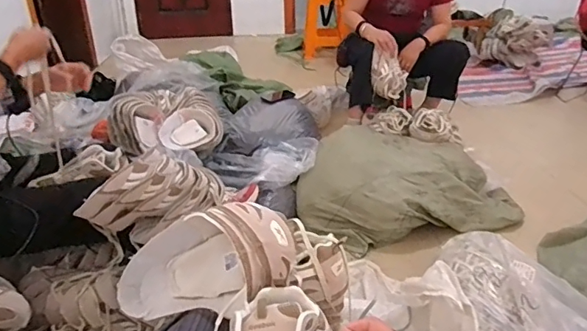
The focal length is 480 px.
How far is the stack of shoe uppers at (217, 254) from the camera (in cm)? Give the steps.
Edges: (124, 269), (295, 263)
Physical size: about 24.8 cm
Size in the image = sqrt((295 - 124)^2 + (269 - 263)^2) = 171 px
Depth = focal length * physical size / size in the image = 480 * 24.8 / 171 = 69.6 cm
